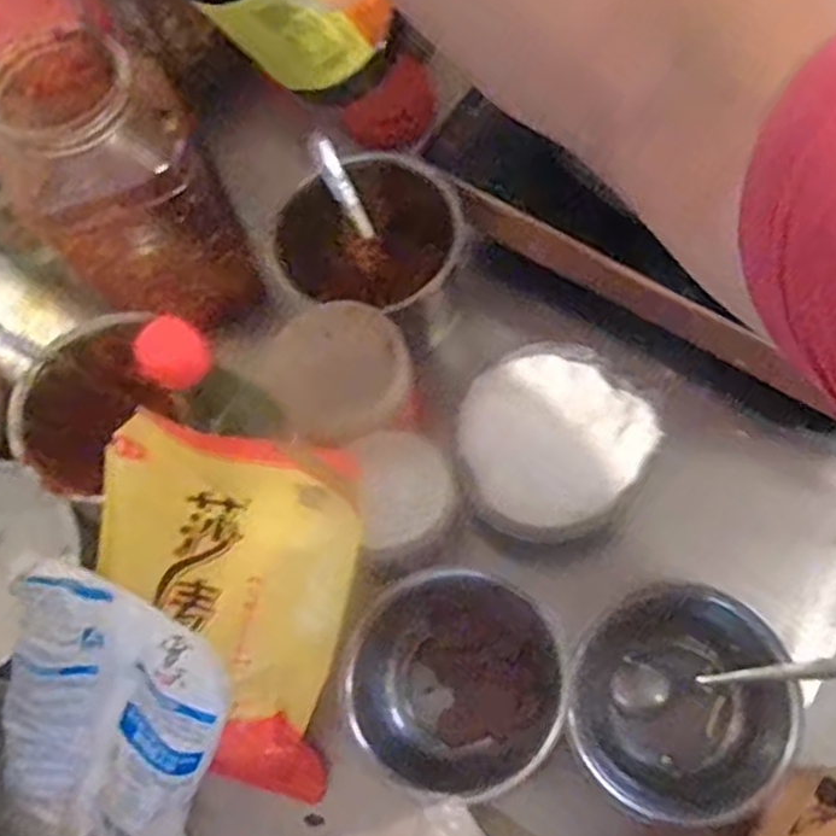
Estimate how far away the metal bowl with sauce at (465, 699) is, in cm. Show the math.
Opposite edges: (462, 567), (462, 800)
Physical size across the line of sight ≈ 15.5 cm
Apparent size = 800 - 567 = 233 px
Focal length ≈ 800 px
Distance = focal length × physical size / apparent size = 800 × 15.5 / 233 = 53.2 cm
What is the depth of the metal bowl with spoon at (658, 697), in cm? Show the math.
Opposite edges: (685, 583), (685, 829)
Physical size across the line of sight ≈ 16.1 cm
Apparent size = 829 - 583 = 246 px
Distance = focal length × physical size / apparent size = 800 × 16.1 / 246 = 52.4 cm
